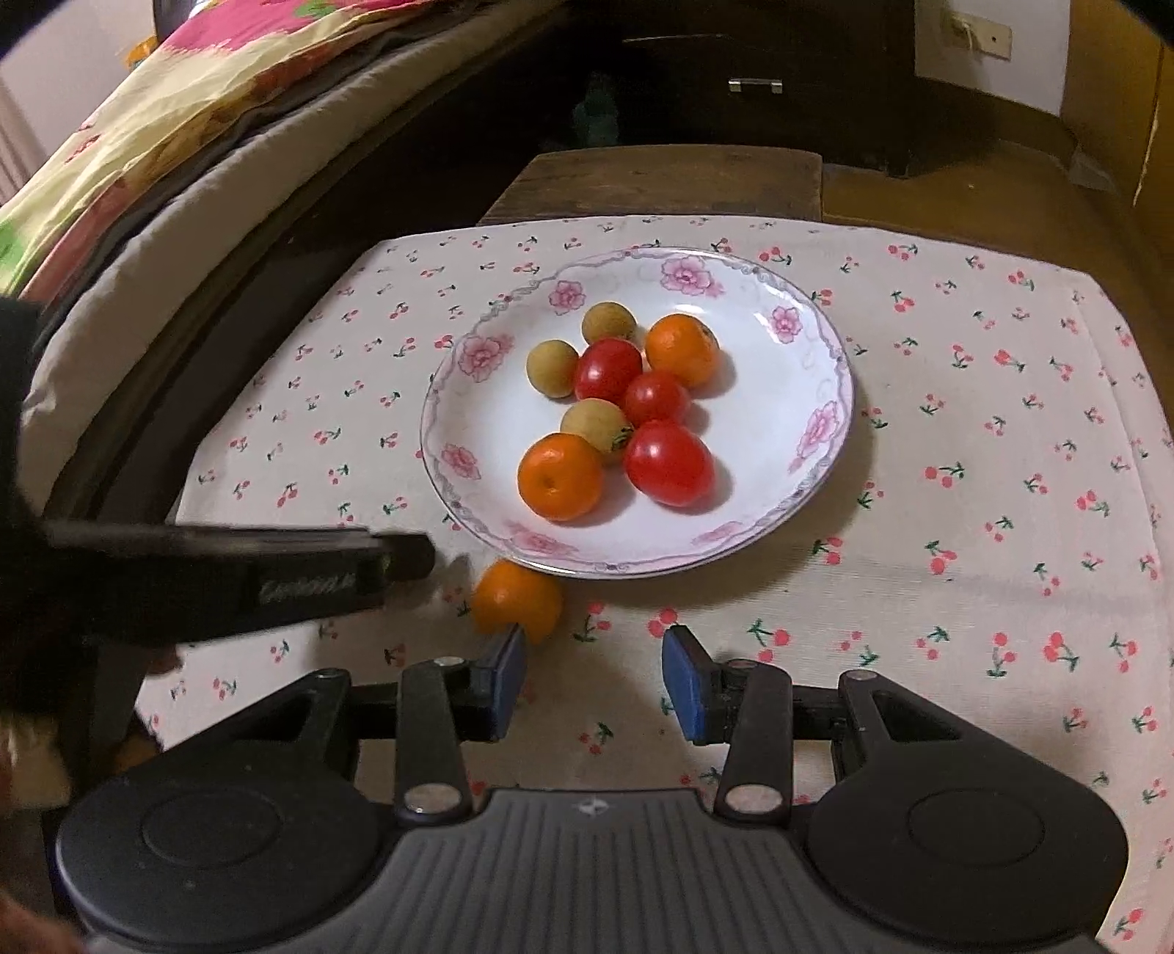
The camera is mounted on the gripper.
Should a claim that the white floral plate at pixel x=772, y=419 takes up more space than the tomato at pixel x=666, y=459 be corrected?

no

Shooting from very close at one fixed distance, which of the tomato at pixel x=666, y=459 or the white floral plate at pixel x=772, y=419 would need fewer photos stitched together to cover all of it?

the tomato

